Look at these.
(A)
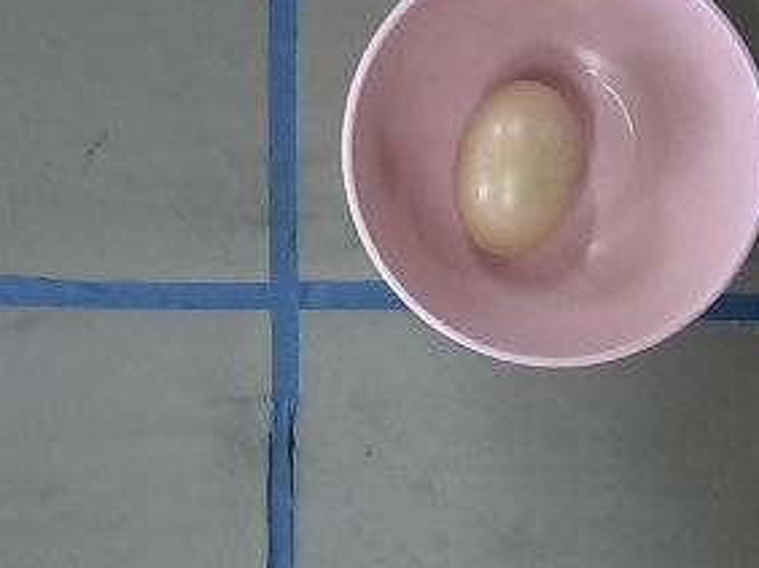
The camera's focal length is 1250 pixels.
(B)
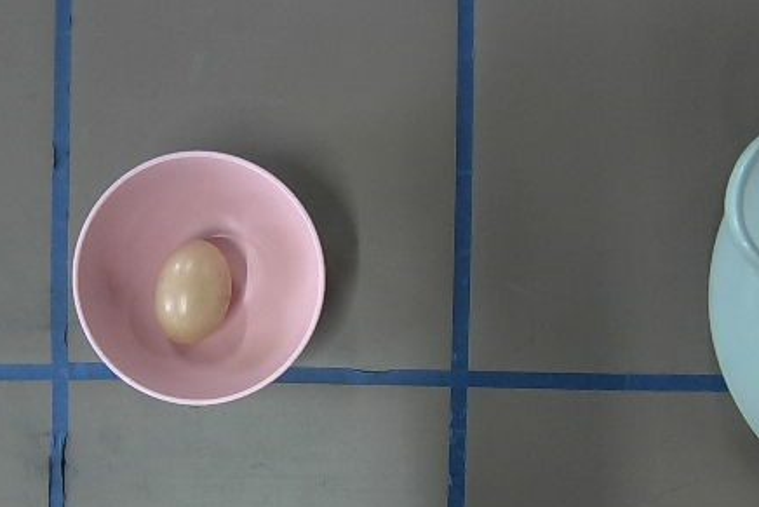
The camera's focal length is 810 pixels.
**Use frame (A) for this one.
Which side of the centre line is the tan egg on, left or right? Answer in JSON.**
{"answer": "right"}

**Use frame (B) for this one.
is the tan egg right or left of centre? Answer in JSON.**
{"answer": "left"}

